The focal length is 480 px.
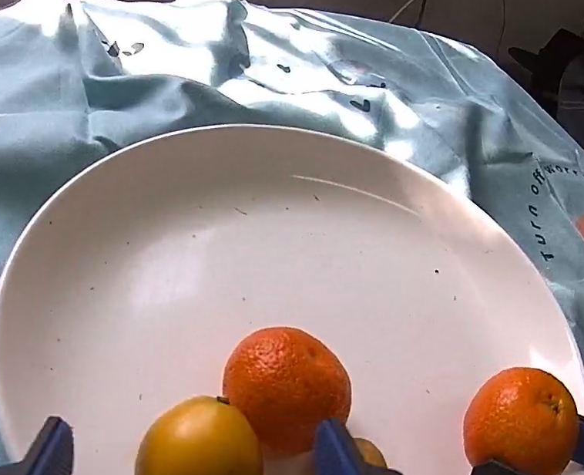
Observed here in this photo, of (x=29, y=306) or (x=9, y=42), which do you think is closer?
(x=29, y=306)

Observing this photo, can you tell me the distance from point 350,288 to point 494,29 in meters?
1.19

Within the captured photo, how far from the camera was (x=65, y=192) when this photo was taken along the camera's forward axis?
0.19 m

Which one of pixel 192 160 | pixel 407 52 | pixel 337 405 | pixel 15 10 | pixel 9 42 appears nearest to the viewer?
pixel 337 405

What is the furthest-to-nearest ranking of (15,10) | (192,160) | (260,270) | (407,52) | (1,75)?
(407,52) > (15,10) > (1,75) > (192,160) > (260,270)

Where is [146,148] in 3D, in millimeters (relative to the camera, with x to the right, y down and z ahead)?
(-70, -45, 224)

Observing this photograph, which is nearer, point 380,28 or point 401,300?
point 401,300

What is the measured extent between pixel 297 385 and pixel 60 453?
0.245 feet

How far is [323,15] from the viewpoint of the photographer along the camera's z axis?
52.4 cm

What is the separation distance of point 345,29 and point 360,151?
0.977ft

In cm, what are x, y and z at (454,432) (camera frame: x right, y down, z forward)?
(7.3, 7.8, 18.1)

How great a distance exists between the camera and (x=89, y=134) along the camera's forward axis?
0.23 meters

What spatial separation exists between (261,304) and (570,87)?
3.529ft

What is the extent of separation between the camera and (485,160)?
35.1 cm

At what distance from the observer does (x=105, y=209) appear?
0.20 meters

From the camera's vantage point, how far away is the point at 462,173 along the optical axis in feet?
0.96

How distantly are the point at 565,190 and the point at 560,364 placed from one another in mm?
227

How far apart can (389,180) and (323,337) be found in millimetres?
113

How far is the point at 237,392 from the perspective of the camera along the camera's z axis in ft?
0.46

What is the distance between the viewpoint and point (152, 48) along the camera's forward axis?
0.36 meters

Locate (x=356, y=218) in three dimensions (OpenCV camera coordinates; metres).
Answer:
(0.036, -0.011, 0.262)

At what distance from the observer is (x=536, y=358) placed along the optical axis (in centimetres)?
20.6

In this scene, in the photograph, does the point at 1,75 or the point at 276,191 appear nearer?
the point at 276,191
